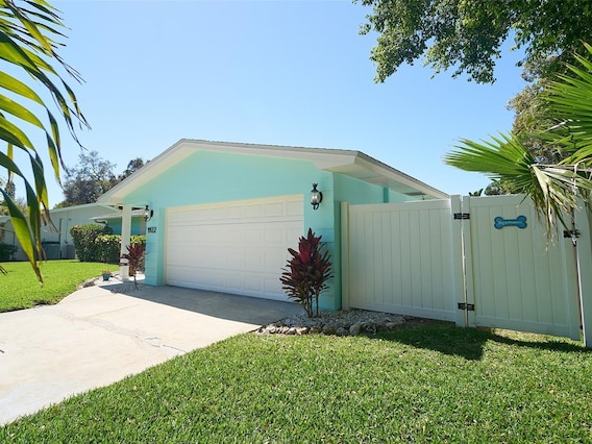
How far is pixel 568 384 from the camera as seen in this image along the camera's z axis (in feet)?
9.72

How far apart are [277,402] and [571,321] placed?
418 centimetres

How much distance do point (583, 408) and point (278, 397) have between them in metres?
2.57

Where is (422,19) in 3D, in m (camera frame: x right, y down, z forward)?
(3.70, -5.90, 9.22)

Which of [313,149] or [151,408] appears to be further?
[313,149]

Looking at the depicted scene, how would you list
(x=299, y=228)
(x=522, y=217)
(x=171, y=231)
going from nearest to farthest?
(x=522, y=217) < (x=299, y=228) < (x=171, y=231)

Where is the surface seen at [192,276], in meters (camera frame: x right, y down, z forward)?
(-3.11, 1.65, 9.87)

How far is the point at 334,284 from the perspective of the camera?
6487mm

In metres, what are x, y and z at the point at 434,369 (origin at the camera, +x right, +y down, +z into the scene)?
(1.49, 1.59, 3.40)

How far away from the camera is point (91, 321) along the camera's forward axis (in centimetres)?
614

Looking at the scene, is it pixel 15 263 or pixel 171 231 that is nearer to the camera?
pixel 171 231

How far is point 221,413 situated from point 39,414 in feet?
5.30

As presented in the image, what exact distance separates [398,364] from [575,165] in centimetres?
258

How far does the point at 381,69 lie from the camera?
9883 mm

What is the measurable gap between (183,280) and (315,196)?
5707mm

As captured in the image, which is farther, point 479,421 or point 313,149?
point 313,149

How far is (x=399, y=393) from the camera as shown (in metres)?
2.91

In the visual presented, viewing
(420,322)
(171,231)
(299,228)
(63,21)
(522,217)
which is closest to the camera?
(63,21)

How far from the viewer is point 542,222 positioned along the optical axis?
14.8ft

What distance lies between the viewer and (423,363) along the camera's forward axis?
141 inches

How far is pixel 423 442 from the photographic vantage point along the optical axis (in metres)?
2.27

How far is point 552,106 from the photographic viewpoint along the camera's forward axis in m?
2.82

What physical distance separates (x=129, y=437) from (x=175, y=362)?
4.87 feet
